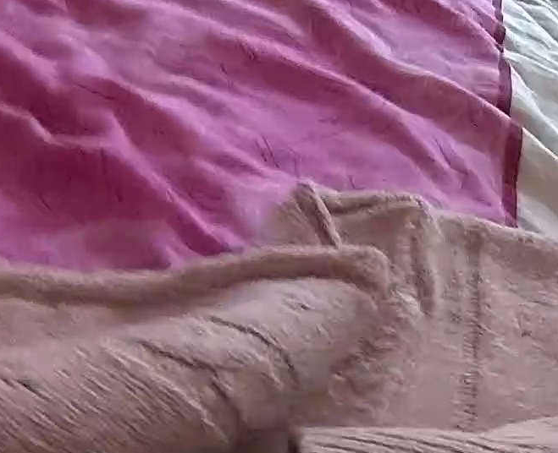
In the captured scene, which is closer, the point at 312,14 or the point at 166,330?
the point at 166,330

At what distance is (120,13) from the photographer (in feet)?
0.98

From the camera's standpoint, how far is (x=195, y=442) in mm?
130

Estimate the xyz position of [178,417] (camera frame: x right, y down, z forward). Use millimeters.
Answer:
(-22, 39, 129)

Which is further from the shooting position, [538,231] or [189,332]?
[538,231]

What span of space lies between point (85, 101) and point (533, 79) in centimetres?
30.6

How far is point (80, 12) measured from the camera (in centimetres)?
29.7

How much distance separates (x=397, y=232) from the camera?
0.759ft

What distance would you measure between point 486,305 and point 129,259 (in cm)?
13.1

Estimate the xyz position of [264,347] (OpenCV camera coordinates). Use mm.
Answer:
(-4, 29, 150)

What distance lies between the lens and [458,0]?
1.476 ft

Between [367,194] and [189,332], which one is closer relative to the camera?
[189,332]

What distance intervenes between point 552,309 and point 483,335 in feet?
0.14

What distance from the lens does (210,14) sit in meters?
0.33

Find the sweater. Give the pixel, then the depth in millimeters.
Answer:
(509, 321), 229 millimeters

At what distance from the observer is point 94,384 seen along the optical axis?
124 mm

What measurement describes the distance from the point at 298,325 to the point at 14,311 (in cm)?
8.6

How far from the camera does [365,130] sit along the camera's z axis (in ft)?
0.98
